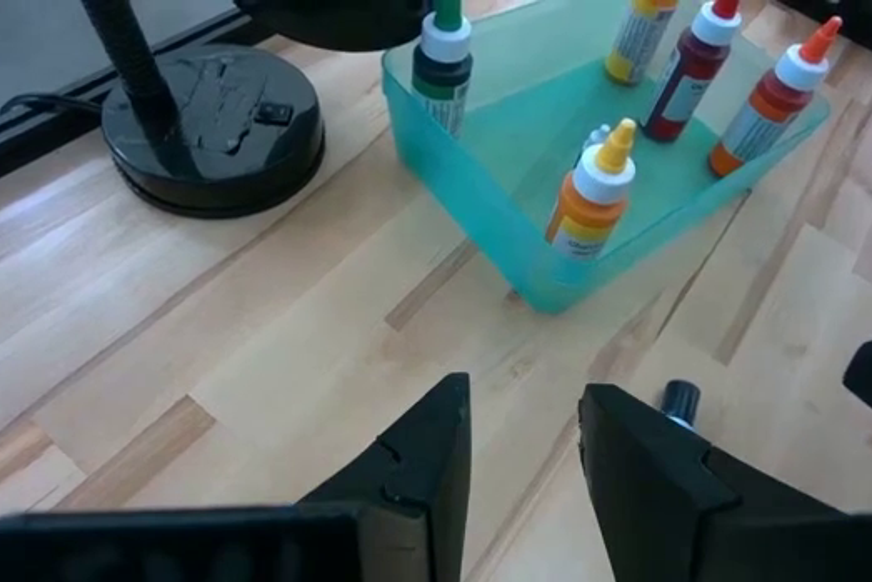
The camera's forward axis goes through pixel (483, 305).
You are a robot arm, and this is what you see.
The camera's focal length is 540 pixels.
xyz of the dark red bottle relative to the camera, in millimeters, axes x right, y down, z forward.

(143, -167, 348)

